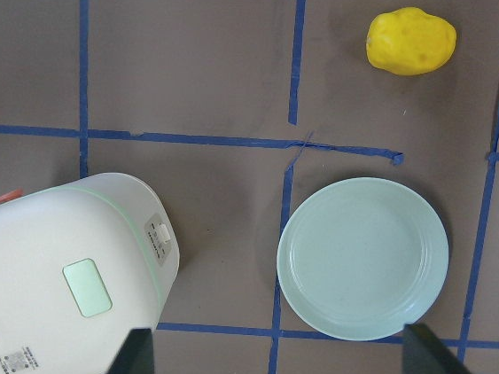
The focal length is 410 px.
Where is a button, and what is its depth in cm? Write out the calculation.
Position in the image: (88, 288)
Edge pixels: (76, 262), (99, 314)
Apparent size = √((99 − 76)² + (314 − 262)²) = 57 px
Actual size ≈ 4.5 cm
Distance from the camera = focal length × actual size ÷ apparent size = 410 × 4.5 ÷ 57 = 32.4 cm
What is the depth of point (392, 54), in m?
0.420
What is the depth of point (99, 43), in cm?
46.9
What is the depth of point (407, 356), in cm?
14.3
